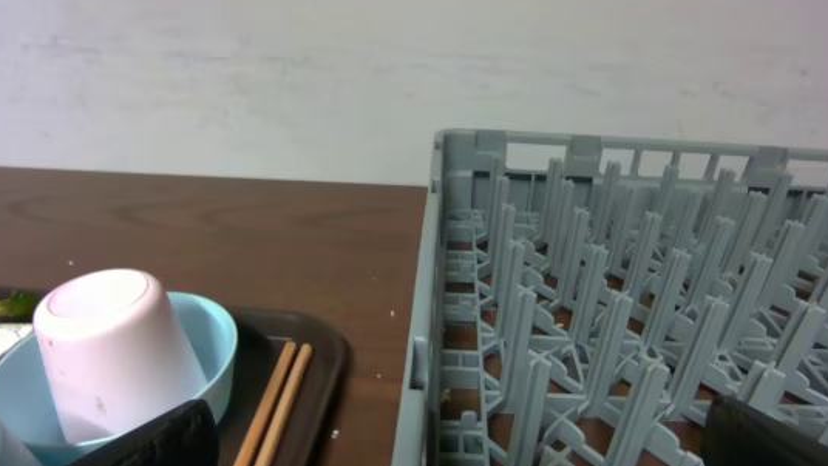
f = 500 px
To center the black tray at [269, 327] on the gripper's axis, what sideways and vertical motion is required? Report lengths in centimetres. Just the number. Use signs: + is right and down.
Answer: (-13.3, 12.8)
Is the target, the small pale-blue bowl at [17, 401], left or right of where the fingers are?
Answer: left
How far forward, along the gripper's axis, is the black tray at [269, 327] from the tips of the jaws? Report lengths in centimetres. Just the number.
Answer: 24.0
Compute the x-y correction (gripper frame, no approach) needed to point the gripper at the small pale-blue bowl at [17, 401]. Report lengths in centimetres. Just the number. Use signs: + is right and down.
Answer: (-22.2, 10.2)
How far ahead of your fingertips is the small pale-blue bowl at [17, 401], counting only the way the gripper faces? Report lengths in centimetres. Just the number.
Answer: 12.8
